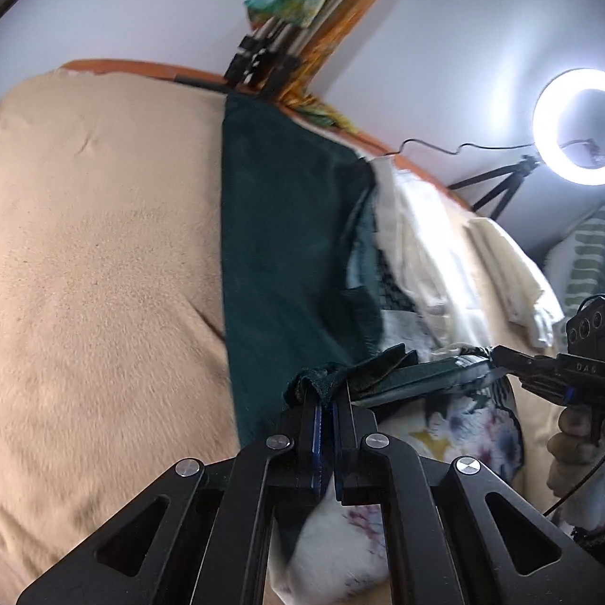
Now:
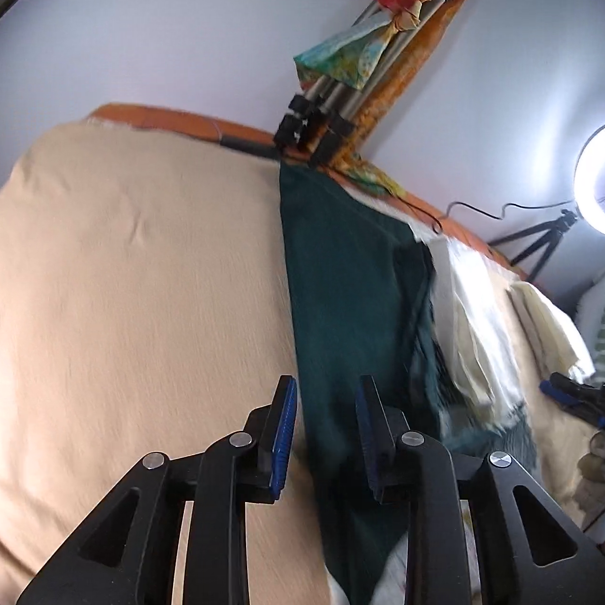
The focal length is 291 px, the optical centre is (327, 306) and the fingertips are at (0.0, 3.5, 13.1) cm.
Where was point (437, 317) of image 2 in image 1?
[380, 225]
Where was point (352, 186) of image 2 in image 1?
[299, 117]
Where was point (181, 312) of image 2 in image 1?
[117, 202]
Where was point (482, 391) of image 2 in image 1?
[433, 299]
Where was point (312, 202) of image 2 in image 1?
[254, 123]
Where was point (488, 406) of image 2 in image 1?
[441, 314]
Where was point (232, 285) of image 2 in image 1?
[167, 181]
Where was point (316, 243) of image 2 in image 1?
[252, 151]
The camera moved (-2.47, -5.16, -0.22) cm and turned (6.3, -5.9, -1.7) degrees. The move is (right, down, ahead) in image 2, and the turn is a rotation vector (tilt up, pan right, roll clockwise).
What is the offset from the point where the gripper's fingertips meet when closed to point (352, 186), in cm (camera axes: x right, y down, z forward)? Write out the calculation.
Match in image 1: (299, 117)
Lens distortion: too large to triangulate
Depth ≈ 32.5 cm
Right of the camera ≈ 3.0 cm
Down from the camera ≈ -14.4 cm
Offset = (right, down, depth) − fingertips = (3.0, -14.4, 32.5) − (0.0, 3.5, 13.1) = (3.0, -17.9, 19.4) cm
Between the fingers? no
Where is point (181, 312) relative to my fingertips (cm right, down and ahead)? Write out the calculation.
Match in image 1: (117, 202)
Lens distortion: too large to triangulate
Depth ≈ 14.8 cm
Right of the camera ≈ -8.1 cm
Down from the camera ≈ 0.3 cm
Offset = (right, down, depth) − fingertips = (-8.1, 0.3, 14.8) − (0.0, 3.5, 13.1) = (-8.1, -3.2, 1.7) cm
Between the fingers? no
